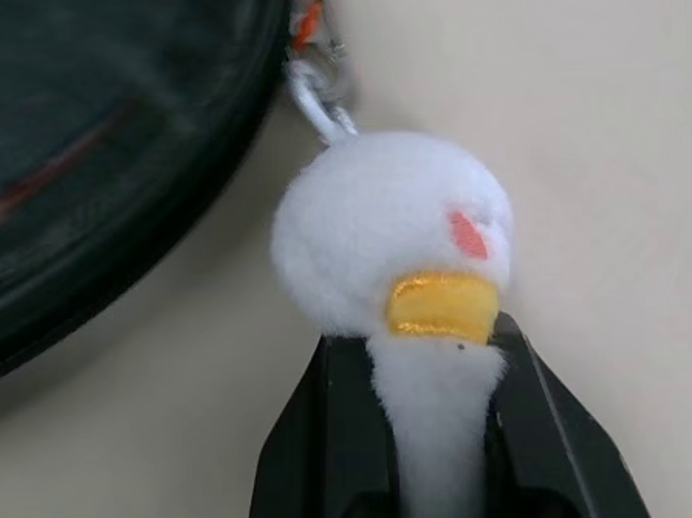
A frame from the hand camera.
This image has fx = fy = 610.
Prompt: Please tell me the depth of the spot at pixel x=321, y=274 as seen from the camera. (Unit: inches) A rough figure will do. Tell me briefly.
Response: From the lens, the spot at pixel x=321, y=274 is about 3 inches away.

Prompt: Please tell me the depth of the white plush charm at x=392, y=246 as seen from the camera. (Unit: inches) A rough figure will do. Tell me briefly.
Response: From the lens, the white plush charm at x=392, y=246 is about 3 inches away.

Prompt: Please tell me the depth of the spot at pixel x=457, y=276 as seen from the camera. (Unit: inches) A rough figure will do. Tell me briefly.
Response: From the lens, the spot at pixel x=457, y=276 is about 3 inches away.

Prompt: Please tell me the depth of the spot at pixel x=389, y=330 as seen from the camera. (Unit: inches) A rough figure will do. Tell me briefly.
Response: From the lens, the spot at pixel x=389, y=330 is about 3 inches away.

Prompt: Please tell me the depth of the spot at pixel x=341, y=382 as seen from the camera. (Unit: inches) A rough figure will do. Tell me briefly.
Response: From the lens, the spot at pixel x=341, y=382 is about 3 inches away.

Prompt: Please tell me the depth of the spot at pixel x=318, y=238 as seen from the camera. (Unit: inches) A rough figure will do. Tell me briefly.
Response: From the lens, the spot at pixel x=318, y=238 is about 3 inches away.

